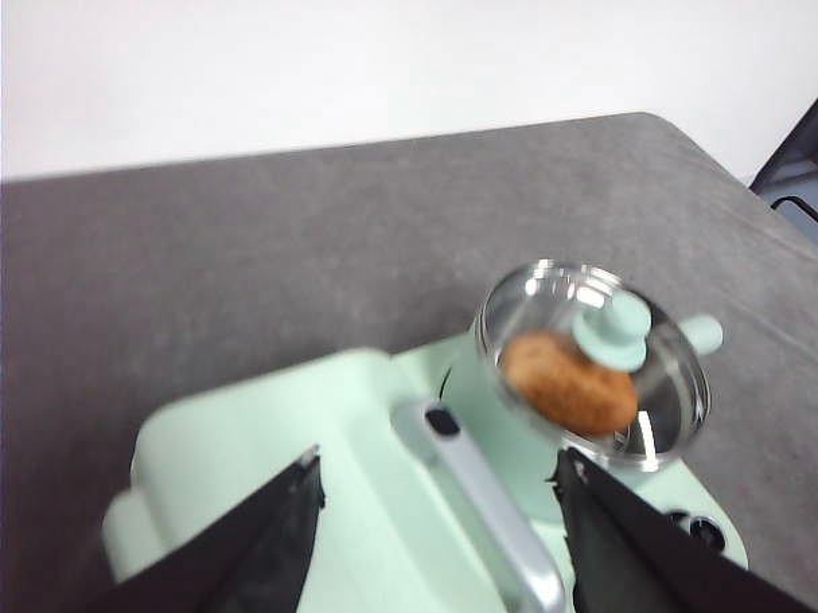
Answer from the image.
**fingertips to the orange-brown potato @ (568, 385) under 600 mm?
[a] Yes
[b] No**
a

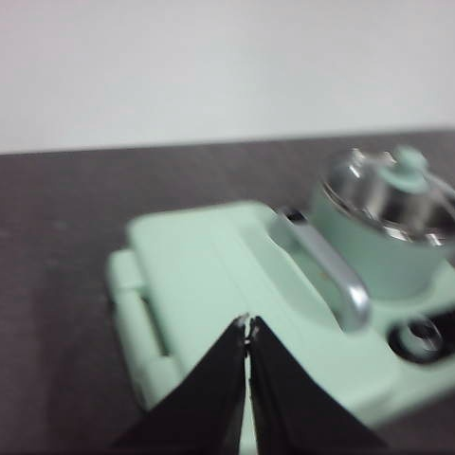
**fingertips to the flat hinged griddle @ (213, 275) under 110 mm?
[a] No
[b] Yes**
a

